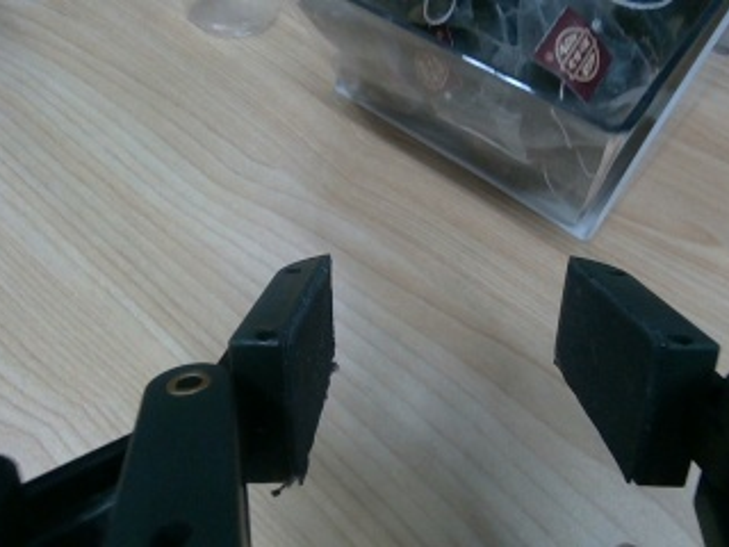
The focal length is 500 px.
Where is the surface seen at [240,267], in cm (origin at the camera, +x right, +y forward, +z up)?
(-4.4, 18.2, 0.2)

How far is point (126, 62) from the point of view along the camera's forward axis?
0.818 feet

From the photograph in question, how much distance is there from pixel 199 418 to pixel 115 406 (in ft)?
0.36

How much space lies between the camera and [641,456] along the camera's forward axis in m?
0.07

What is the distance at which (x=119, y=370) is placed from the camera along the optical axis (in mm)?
160

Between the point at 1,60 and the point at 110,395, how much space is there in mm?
193

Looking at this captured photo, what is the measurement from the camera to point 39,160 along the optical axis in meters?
0.21

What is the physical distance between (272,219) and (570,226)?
11.7cm

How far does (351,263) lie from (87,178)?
4.48 inches

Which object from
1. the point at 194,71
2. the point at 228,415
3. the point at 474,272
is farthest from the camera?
the point at 194,71

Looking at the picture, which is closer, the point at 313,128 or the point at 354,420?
the point at 354,420

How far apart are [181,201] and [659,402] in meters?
0.18

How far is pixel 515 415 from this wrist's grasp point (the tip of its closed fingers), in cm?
6.3

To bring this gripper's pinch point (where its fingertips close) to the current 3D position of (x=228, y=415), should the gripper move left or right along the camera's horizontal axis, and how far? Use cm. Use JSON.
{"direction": "left", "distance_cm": 3.3}

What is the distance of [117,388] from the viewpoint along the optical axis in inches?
6.17

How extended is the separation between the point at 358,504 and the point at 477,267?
0.09 meters

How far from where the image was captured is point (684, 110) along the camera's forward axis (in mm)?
237

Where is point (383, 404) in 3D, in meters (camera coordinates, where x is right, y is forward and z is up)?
(0.006, 0.154, -0.041)

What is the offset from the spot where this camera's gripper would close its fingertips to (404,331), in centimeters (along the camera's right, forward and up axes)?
(-0.3, 5.7, -1.3)

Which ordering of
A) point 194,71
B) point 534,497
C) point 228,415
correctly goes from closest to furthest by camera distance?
point 228,415 → point 534,497 → point 194,71

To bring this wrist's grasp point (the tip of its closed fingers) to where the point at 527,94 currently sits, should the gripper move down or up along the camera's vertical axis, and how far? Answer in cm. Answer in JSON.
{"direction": "up", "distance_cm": 5.3}

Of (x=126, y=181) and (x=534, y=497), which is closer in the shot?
(x=534, y=497)

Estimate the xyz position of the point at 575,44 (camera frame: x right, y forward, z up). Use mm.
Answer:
(58, 132, 63)

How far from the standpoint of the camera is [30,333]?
0.548 ft

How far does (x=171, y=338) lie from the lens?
167mm

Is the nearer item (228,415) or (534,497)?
(228,415)

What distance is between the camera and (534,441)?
0.15 m
